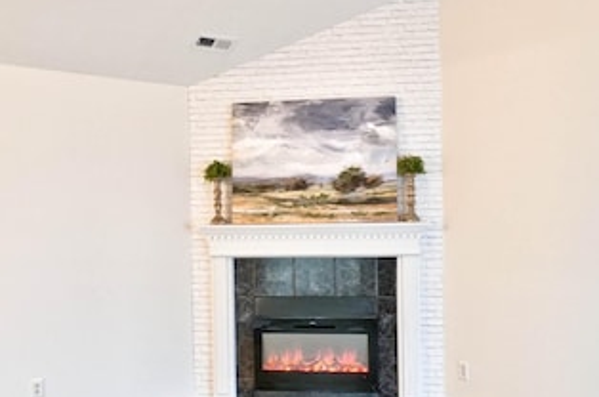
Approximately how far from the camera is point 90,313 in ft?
13.2

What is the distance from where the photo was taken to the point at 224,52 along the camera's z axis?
4194 mm

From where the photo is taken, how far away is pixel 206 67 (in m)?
4.31

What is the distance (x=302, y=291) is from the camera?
4.42m

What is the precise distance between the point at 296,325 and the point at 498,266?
60.5 inches

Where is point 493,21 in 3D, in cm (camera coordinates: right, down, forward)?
(132, -120, 392)

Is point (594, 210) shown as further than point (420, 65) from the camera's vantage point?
No

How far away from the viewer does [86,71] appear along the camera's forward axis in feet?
13.1

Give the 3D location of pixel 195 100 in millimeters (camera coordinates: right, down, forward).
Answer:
(-804, -758, 4482)

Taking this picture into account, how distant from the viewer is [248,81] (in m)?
4.44

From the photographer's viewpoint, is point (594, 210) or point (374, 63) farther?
point (374, 63)

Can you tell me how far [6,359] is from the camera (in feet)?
12.2

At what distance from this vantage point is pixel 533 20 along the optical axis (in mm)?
3685

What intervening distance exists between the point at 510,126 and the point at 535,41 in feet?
1.82

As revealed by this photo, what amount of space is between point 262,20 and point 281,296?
6.70ft

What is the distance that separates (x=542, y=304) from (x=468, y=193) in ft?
2.98

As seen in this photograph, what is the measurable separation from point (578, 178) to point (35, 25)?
3.36 meters

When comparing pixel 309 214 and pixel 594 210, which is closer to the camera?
pixel 594 210

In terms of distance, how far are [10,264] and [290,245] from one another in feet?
6.17

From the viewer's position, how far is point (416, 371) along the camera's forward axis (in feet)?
13.6

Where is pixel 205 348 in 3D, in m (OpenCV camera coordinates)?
(-0.74, 1.17, 4.46)
